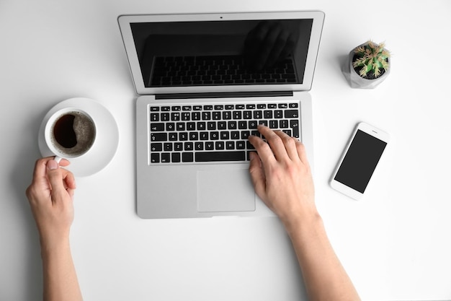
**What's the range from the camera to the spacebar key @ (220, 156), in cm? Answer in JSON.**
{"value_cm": 95.3}

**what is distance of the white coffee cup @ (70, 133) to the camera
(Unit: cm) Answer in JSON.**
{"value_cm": 94.6}

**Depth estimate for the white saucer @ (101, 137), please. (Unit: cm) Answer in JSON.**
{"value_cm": 95.6}

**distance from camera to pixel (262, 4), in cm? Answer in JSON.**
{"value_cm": 99.1}

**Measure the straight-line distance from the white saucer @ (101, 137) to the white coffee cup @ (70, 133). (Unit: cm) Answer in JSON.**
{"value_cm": 5.6}

